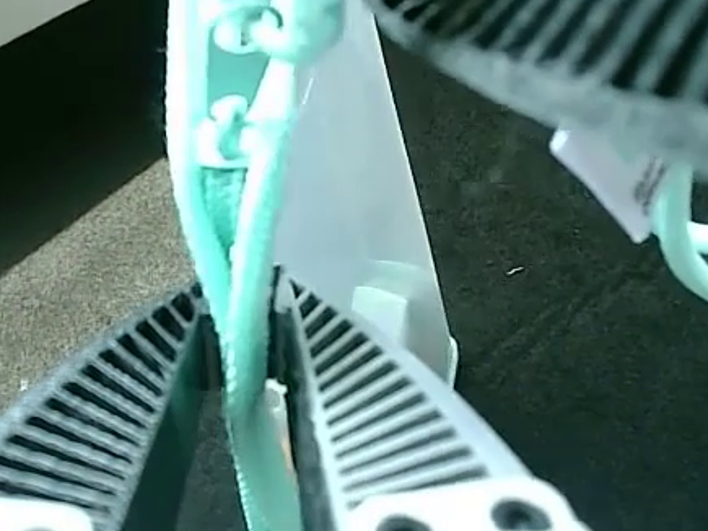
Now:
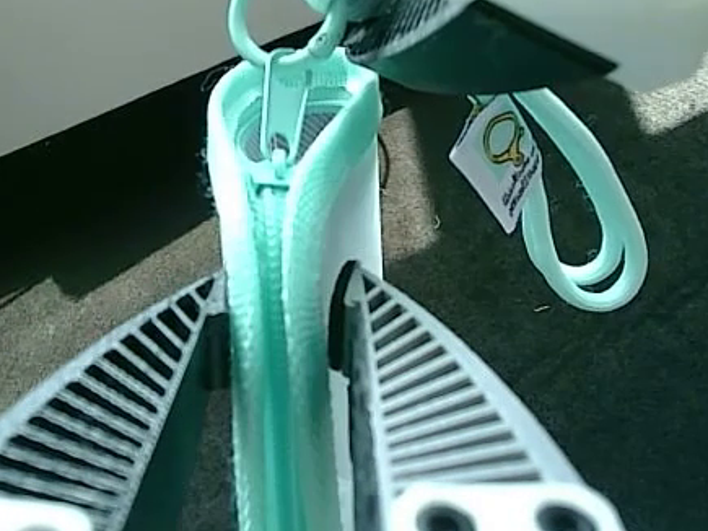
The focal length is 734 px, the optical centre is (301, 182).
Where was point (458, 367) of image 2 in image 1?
on the gripper
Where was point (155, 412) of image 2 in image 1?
on the gripper
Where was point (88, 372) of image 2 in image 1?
on the gripper
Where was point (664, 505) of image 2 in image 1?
[649, 489]
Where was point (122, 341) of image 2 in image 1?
on the gripper
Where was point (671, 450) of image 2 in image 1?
[655, 426]
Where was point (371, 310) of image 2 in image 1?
on the gripper
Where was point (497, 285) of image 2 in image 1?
[465, 244]
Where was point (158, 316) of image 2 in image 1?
on the gripper
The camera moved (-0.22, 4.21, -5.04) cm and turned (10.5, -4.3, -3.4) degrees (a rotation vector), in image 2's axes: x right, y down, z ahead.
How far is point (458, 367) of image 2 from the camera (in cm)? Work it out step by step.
Same point in image 1: it moves with the camera, so can't triangulate
Depth by eye ≈ 10.4 cm
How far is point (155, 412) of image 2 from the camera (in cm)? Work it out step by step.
Same point in image 1: it moves with the camera, so can't triangulate
Depth by eye ≈ 9.7 cm
